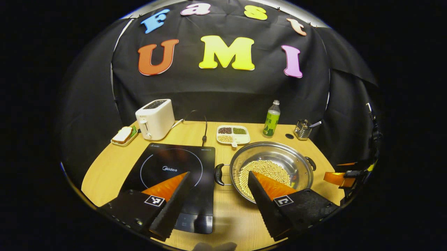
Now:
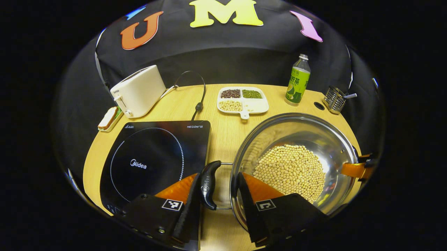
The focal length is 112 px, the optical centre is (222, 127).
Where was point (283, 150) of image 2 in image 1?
[257, 163]
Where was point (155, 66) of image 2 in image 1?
[170, 100]
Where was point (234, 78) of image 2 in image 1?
[227, 118]
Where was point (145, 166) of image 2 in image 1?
[176, 170]
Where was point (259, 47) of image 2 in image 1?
[248, 93]
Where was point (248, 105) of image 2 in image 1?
[236, 139]
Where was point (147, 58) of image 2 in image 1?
[160, 88]
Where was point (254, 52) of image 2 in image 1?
[243, 97]
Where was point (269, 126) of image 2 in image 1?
[247, 149]
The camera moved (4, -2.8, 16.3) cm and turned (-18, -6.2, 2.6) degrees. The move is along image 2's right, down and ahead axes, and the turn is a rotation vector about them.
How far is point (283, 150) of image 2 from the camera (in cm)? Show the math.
Match in image 1: (257, 163)
Lens distortion: too large to triangulate
Depth by eye: about 18.8 cm
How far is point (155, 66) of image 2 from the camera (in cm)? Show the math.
Match in image 1: (170, 100)
Lens distortion: too large to triangulate
Depth by eye: about 32.8 cm
